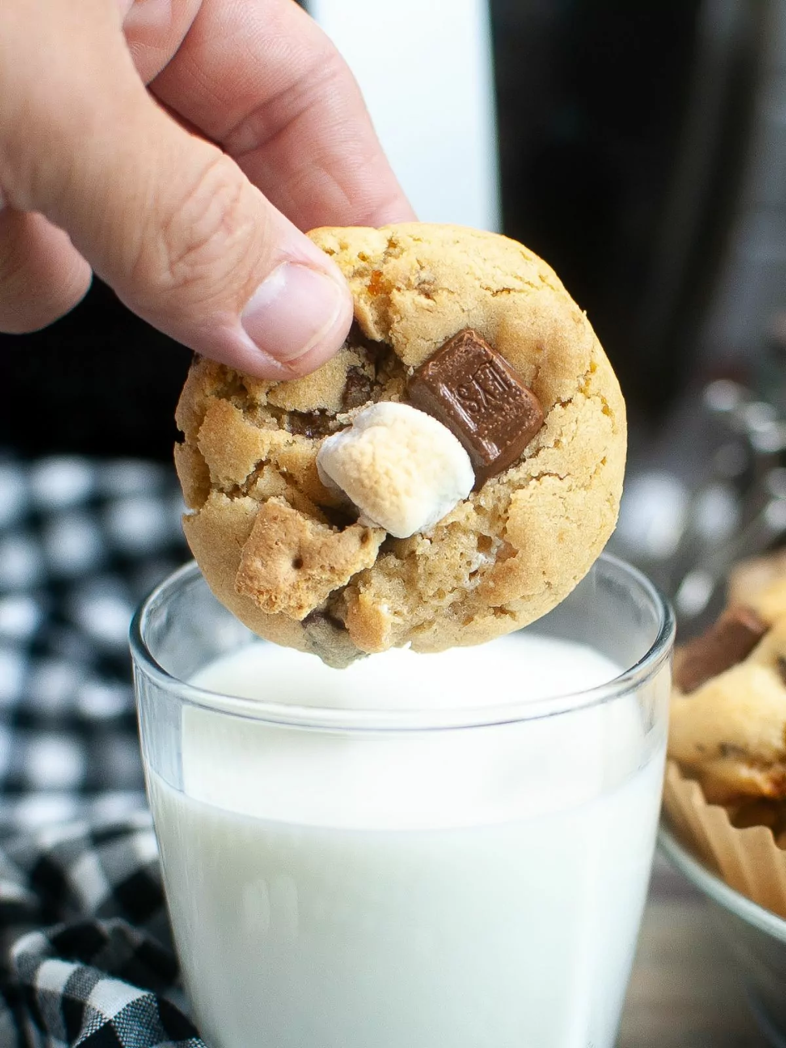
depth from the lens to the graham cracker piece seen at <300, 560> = 246 mm
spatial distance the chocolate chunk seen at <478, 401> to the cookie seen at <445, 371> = 7 mm
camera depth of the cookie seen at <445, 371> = 247 mm
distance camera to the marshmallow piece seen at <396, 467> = 239 mm
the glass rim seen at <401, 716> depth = 248 mm
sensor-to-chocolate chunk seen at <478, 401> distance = 246 mm
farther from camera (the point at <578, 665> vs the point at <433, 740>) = the point at <578, 665>
